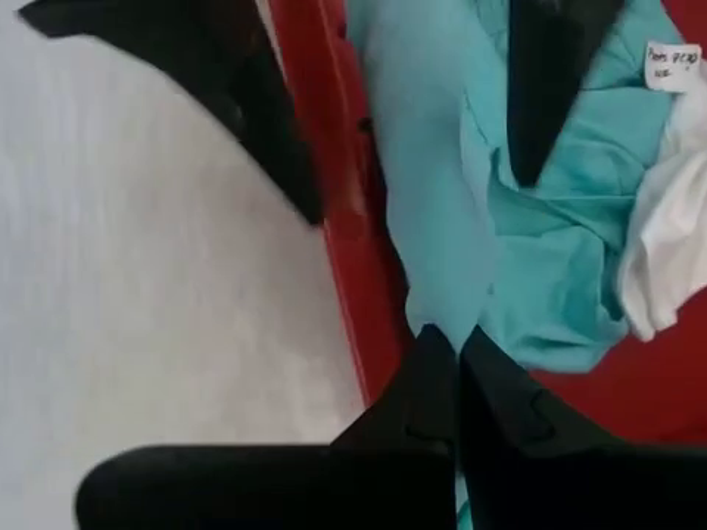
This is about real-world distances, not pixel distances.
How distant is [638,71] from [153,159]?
0.368 meters

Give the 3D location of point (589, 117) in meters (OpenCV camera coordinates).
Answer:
(0.175, -0.110, 0.336)

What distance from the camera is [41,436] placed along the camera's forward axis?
0.342m

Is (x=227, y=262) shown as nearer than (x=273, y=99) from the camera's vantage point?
No

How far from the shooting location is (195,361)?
0.357 m

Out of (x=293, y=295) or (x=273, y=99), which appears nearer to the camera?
(x=273, y=99)

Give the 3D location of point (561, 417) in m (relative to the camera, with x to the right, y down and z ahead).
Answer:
(0.029, 0.021, 0.063)

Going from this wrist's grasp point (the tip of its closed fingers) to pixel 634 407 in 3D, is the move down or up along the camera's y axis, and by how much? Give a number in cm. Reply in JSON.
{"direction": "down", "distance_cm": 9.4}

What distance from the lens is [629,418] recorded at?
1.160ft

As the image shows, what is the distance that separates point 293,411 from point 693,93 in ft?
1.286

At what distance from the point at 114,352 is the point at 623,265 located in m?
0.368

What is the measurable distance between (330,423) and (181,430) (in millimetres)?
106

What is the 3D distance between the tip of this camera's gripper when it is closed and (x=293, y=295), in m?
0.269

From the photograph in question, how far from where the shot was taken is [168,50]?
102 mm

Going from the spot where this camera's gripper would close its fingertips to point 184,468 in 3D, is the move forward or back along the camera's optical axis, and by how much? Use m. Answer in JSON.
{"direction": "back", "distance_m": 0.071}

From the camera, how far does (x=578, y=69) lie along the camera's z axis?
119mm

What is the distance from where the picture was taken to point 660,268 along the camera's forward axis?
322 mm

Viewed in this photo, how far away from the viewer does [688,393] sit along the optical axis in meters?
0.362

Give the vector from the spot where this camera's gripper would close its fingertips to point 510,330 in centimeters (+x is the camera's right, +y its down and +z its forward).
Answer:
(8.8, 2.7, 21.7)

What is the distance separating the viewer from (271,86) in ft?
0.363

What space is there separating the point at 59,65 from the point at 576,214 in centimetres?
38.0

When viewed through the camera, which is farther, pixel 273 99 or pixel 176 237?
pixel 176 237

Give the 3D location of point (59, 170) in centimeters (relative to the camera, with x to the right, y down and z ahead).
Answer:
(-20.0, -6.5, 34.7)

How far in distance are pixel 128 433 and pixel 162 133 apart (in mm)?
214

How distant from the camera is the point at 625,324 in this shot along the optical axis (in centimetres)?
33.1
